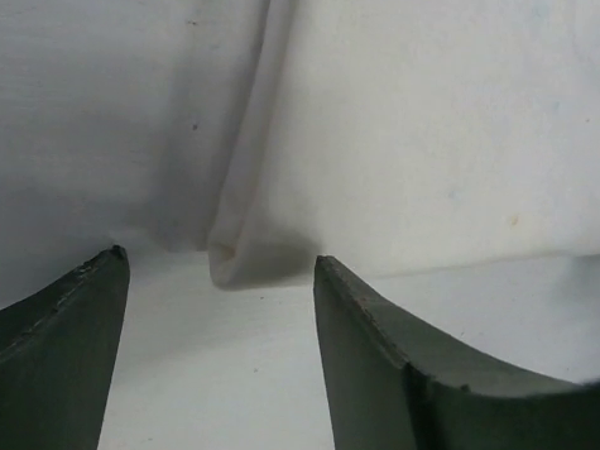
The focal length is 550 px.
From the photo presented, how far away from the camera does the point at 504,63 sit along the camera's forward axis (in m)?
0.196

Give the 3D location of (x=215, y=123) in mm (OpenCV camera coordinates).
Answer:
(-23, -27, 142)

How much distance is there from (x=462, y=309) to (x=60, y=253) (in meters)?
0.198

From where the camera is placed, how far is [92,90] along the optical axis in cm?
11.9

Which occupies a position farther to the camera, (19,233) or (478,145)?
(478,145)

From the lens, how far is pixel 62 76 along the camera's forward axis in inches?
4.48

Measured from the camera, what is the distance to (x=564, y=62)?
0.704 ft

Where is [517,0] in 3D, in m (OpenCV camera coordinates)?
(0.070, -0.073, 0.183)

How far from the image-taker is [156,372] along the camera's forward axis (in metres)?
0.178

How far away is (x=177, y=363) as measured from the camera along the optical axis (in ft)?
0.598

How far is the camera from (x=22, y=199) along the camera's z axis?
0.123 metres

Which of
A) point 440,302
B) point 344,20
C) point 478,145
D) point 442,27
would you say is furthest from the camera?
point 440,302

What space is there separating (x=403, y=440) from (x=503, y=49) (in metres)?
0.159

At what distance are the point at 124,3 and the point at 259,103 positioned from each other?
1.73 inches

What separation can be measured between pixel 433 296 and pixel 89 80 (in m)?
0.182

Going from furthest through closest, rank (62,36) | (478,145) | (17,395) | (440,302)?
(440,302) → (478,145) → (62,36) → (17,395)

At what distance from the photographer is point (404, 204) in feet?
0.656

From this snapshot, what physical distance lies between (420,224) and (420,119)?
0.143 ft

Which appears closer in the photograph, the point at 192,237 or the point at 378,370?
the point at 378,370

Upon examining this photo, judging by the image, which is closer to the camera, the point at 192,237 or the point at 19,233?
the point at 19,233

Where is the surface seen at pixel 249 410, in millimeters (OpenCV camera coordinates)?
(-21, 73, 219)

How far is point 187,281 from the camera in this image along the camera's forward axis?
165 millimetres

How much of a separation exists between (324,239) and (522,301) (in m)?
0.167
